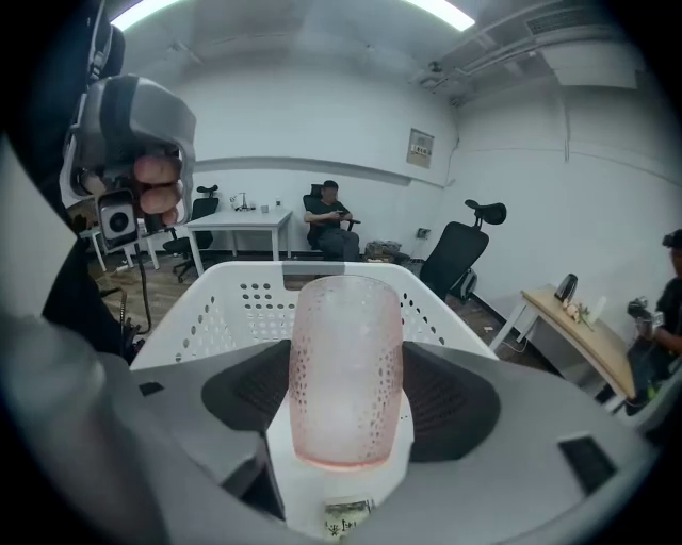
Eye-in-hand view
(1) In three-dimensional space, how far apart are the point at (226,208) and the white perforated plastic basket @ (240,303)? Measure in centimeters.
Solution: My estimate is 261.2 centimeters.
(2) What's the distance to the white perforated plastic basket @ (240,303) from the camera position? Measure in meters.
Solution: Close to 0.197 meters.
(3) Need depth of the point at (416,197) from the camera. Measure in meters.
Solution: I'd estimate 2.486 meters.
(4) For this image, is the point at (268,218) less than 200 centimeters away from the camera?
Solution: yes
